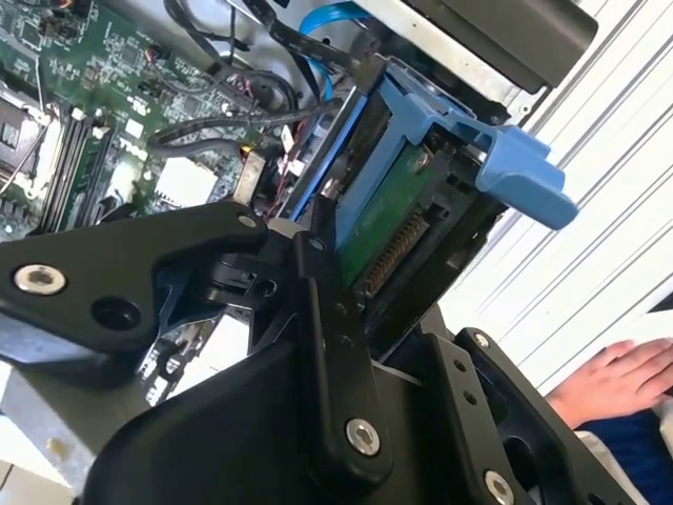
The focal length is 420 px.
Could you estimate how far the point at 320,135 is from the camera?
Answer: 264 mm or so.
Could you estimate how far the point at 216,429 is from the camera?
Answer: 63 mm or so.
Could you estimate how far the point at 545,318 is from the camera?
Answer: 425 mm or so.
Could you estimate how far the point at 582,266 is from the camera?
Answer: 396 mm or so.
